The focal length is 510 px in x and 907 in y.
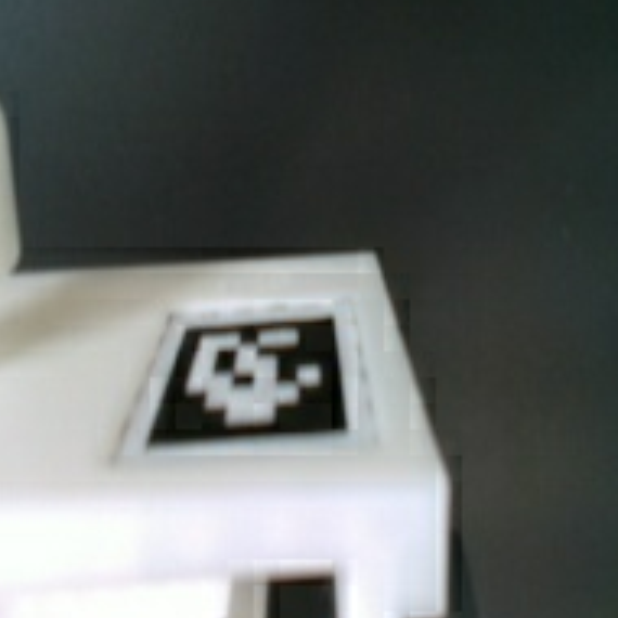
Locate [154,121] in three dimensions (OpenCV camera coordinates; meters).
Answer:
(-0.038, -0.026, 0.125)

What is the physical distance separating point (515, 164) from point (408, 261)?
1.18 inches

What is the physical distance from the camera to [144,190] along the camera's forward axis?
5.05 inches

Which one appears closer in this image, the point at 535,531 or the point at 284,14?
the point at 284,14

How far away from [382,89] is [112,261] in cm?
7.2

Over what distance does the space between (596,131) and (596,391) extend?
41 millimetres

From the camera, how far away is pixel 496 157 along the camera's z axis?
130 mm

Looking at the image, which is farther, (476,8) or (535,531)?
(535,531)

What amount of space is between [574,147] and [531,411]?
0.042m

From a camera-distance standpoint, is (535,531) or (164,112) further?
(535,531)

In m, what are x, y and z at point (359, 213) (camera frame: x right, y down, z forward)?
(0.013, -0.014, 0.131)

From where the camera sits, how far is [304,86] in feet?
0.410

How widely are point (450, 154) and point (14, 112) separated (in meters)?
0.107

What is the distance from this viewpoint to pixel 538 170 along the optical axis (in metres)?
0.131

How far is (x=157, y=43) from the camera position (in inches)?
4.80

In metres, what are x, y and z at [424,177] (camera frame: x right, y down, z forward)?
(0.029, -0.019, 0.130)

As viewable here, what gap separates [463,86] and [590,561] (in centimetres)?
9.0

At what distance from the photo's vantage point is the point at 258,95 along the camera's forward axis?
125mm

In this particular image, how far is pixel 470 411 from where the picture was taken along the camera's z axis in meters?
0.143

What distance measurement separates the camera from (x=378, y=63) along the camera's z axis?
0.124 metres

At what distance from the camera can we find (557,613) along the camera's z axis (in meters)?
0.157
